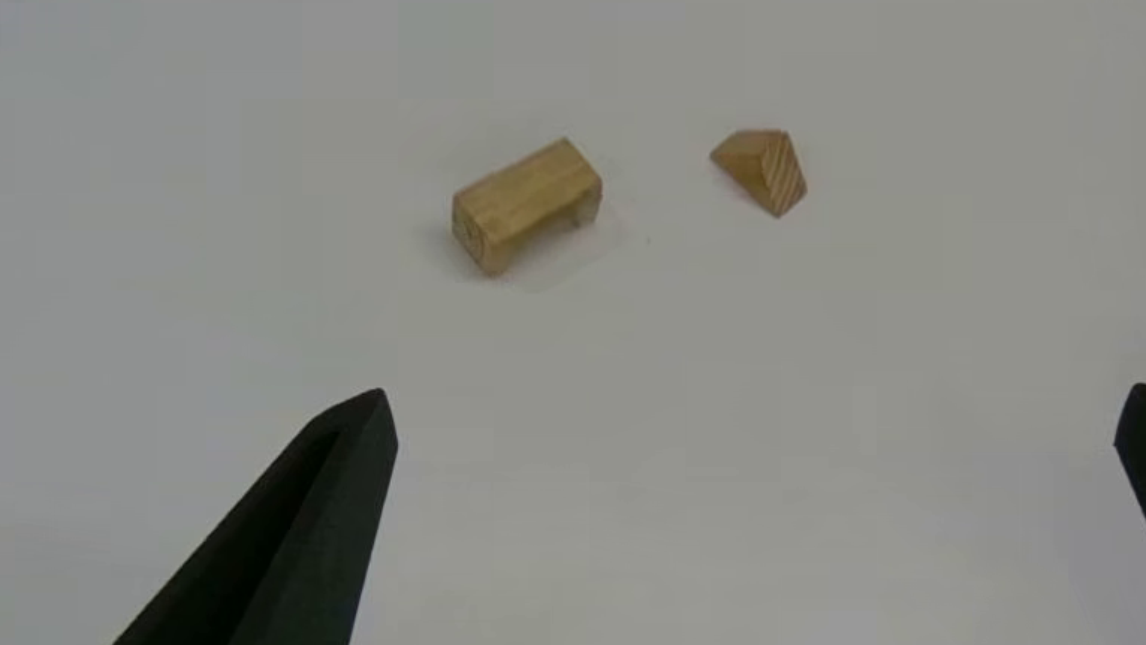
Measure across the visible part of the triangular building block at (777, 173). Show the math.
Actual size: about 4.5 cm
Edge pixels: (735, 133), (802, 197)
Size in pixels = sqrt((802 - 735)^2 + (197 - 133)^2) = 93 px
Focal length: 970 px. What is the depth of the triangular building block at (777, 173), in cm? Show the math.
Depth = focal length * actual size / size in pixels = 970 * 4.5 / 93 = 46.9 cm
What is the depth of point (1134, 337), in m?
0.502
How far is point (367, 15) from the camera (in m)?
0.457
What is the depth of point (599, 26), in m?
0.488
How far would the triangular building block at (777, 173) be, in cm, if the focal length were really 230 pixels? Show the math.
Depth = focal length * actual size / size in pixels = 230 * 4.5 / 93 = 11.1 cm
